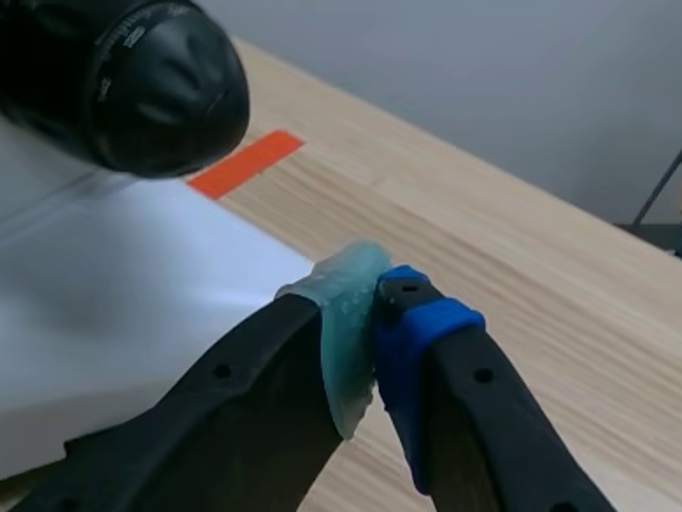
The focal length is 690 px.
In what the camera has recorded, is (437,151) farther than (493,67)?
No

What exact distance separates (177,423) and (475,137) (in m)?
1.20

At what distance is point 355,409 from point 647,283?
27.6cm

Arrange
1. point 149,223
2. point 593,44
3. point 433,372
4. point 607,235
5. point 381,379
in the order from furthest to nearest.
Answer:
1. point 593,44
2. point 607,235
3. point 149,223
4. point 381,379
5. point 433,372

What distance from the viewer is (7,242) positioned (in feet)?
0.75

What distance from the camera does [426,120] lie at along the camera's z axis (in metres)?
1.21

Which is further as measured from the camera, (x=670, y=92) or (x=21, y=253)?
(x=670, y=92)

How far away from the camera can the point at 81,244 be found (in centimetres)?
23.9

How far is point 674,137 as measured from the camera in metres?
1.18

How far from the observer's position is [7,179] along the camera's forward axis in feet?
0.73

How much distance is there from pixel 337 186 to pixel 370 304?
0.873 ft

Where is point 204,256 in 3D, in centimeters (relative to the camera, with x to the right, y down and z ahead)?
(-4.7, 0.1, 25.2)

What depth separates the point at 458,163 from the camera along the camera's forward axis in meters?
0.41

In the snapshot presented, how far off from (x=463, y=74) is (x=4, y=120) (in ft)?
3.34

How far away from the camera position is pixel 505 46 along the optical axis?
1.10 metres

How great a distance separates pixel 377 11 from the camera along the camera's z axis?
1.07 m

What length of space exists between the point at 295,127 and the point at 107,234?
0.20m

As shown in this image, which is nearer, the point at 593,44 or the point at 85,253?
the point at 85,253

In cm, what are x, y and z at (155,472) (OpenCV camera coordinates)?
(-1.9, 2.2, 7.3)

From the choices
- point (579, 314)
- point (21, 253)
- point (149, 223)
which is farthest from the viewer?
point (579, 314)

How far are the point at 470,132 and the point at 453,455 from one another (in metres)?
1.18

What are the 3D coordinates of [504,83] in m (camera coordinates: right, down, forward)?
(0.278, -0.294, 1.152)

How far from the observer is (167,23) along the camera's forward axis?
0.594 feet
